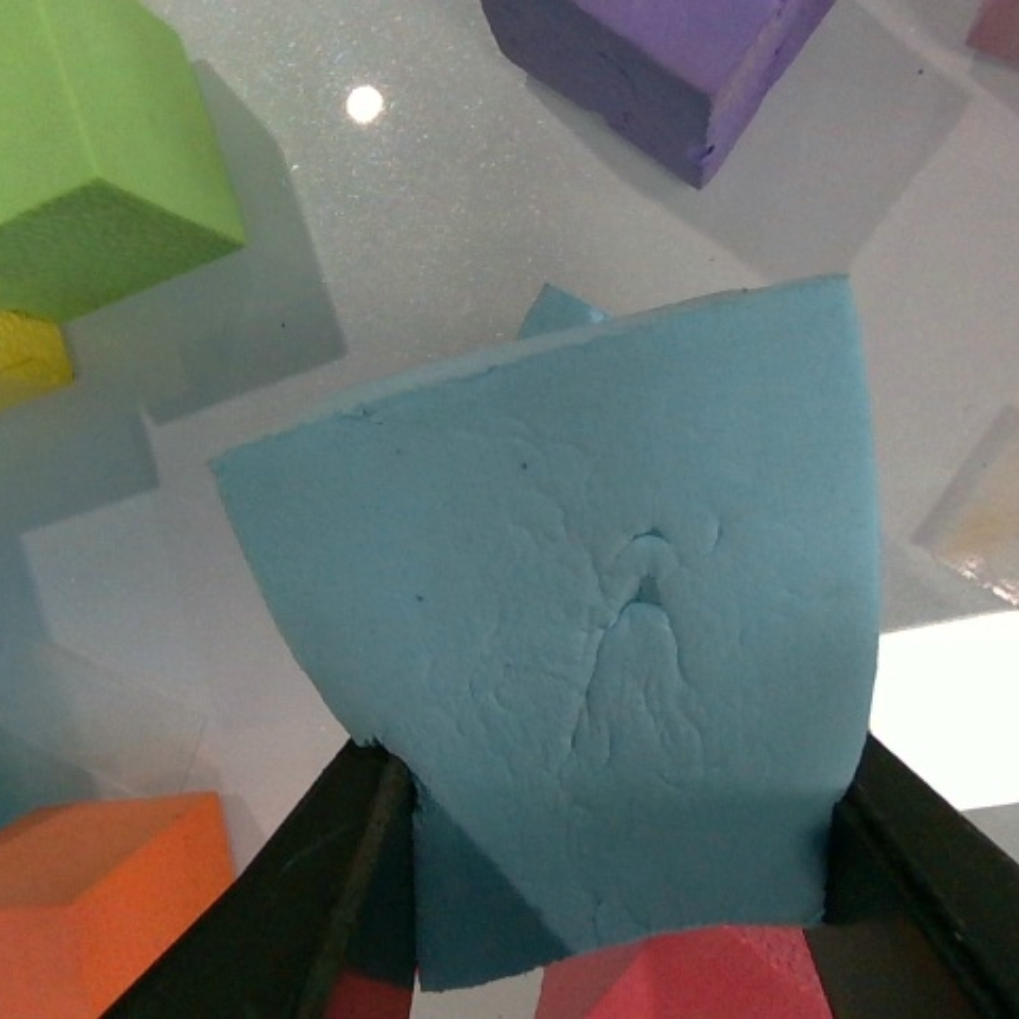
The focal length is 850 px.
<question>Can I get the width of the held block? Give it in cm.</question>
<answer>5.5</answer>
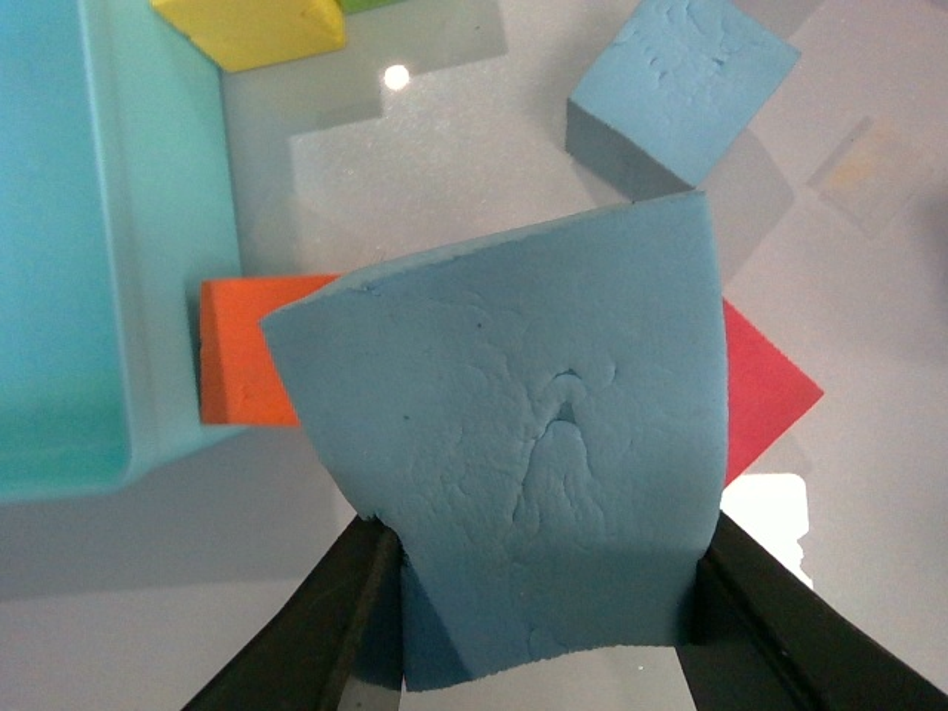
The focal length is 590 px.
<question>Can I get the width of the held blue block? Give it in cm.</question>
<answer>5.5</answer>
